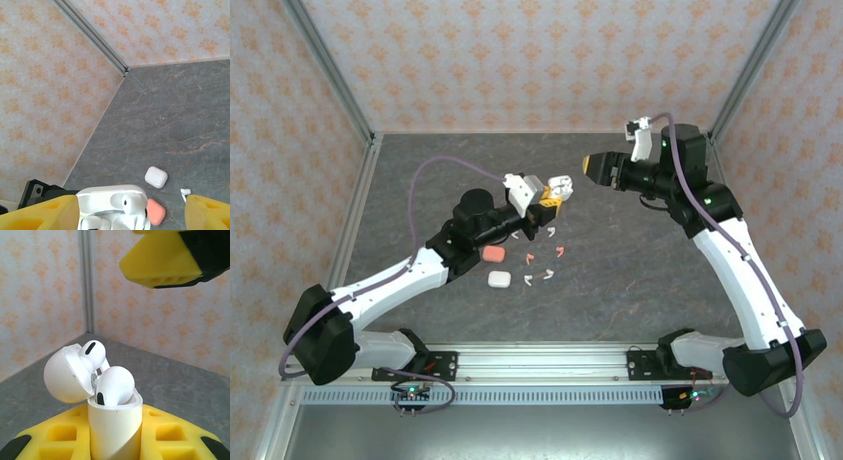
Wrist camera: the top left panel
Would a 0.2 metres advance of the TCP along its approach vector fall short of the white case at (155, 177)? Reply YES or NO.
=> YES
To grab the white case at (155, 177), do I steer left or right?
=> From what I can see, right.
